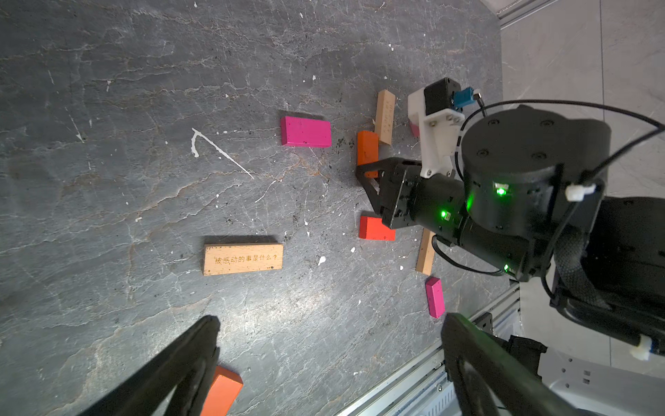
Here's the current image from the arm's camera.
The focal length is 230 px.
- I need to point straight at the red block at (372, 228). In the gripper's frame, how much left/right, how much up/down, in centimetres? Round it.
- right: 6 centimetres, down: 9 centimetres
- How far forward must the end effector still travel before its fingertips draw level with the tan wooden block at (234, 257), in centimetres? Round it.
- 11 centimetres
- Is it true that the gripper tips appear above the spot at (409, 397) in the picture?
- yes
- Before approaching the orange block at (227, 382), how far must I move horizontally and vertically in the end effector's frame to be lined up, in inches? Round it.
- left: 4 inches, down: 6 inches
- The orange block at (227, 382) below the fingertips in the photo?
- yes
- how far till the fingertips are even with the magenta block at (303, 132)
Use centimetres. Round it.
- 21 centimetres
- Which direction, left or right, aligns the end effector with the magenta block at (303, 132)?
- left
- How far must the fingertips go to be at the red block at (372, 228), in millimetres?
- 239 millimetres
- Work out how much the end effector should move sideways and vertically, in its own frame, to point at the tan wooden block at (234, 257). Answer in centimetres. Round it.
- left: 9 centimetres, down: 6 centimetres
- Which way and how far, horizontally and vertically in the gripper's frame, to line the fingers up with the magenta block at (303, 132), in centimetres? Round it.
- left: 3 centimetres, up: 3 centimetres
